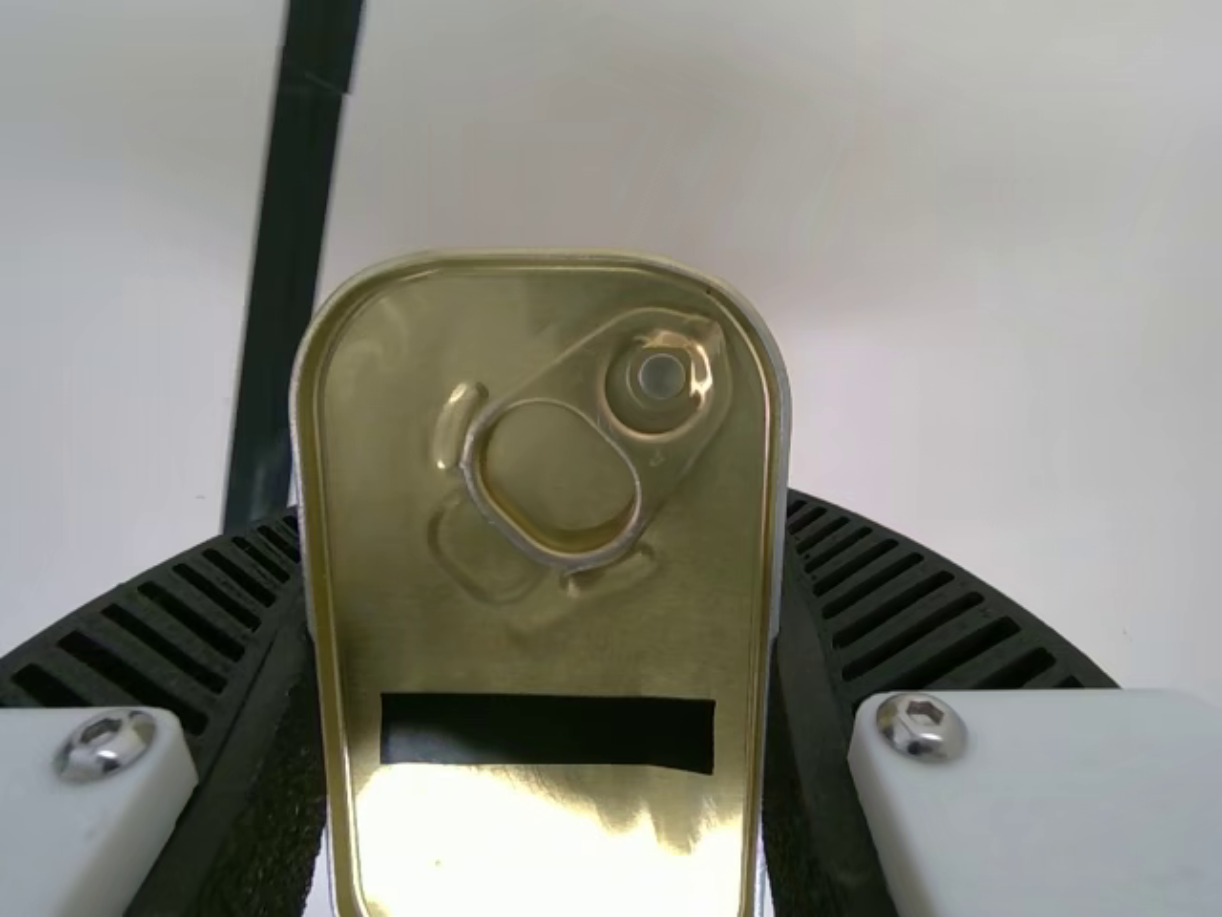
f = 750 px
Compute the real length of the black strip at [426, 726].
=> 39 mm
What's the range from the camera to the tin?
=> 84 mm
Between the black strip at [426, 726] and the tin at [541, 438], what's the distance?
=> 37 mm
